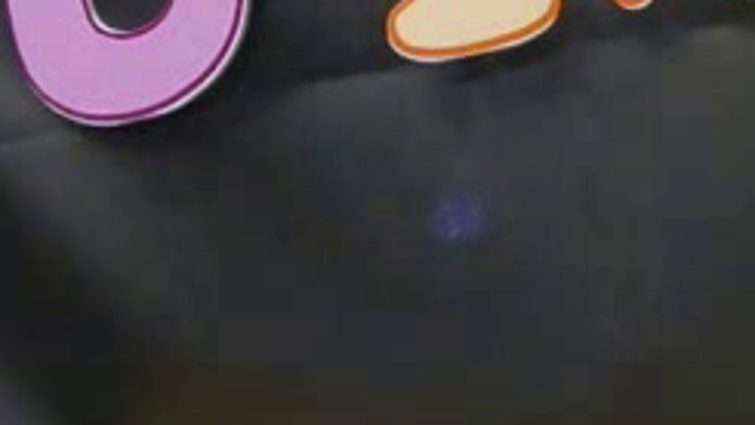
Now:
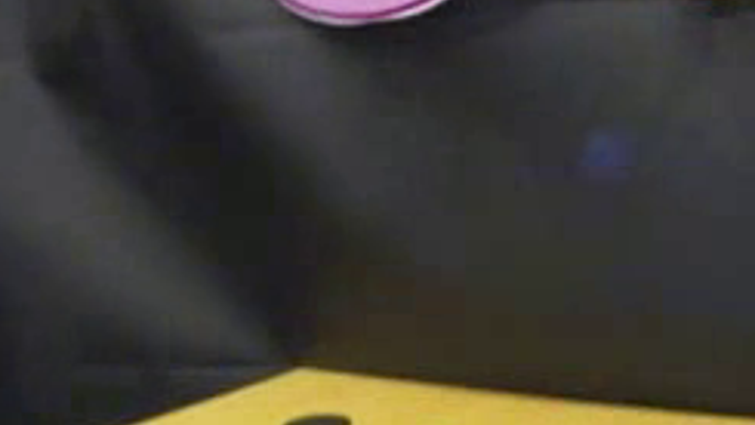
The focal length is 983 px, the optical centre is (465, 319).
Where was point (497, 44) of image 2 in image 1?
[261, 131]
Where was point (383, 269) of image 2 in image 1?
[174, 369]
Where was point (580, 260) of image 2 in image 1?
[362, 343]
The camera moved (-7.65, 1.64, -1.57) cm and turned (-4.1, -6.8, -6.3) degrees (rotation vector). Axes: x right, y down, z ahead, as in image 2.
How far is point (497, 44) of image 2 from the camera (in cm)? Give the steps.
Match in image 1: (261, 131)
Lens distortion: too large to triangulate
Depth ≈ 71.7 cm
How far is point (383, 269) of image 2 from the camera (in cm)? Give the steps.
Match in image 1: (174, 369)
Lens distortion: too large to triangulate
Depth ≈ 81.6 cm
